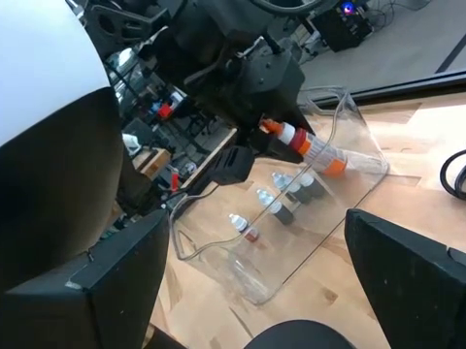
the bottle @ <304, 142> lateral position vs fingertips (centimeters) ... 7.1 right
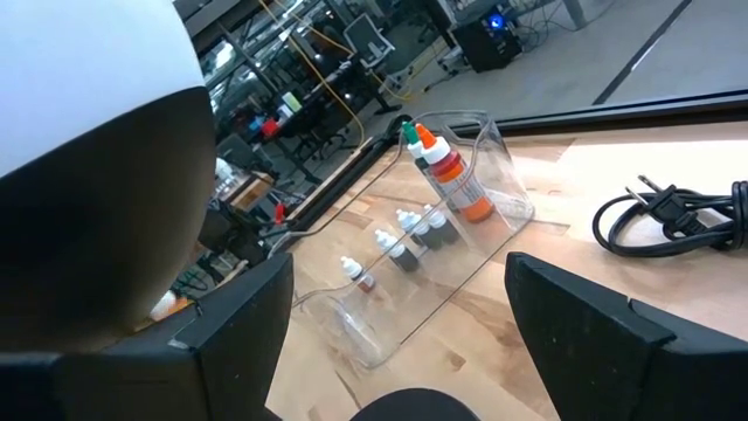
the bottle @ <445, 159> lateral position vs fingertips (centimeters) ... 6.1 right
